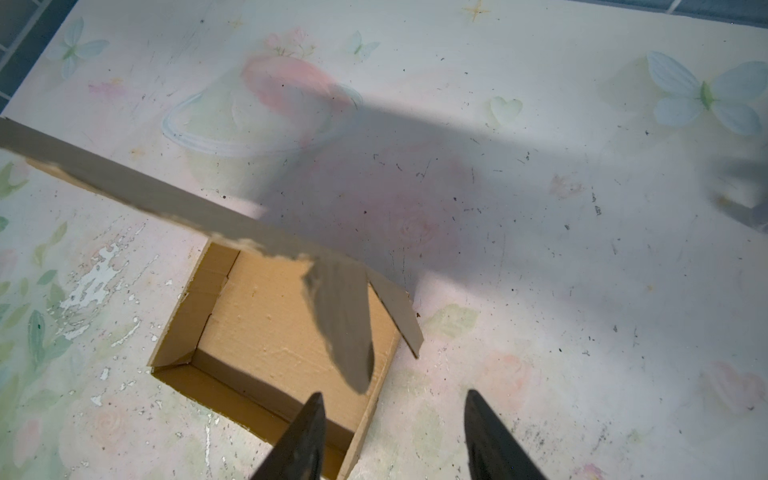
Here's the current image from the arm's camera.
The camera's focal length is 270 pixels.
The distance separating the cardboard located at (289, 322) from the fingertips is two hundred eight millimetres.
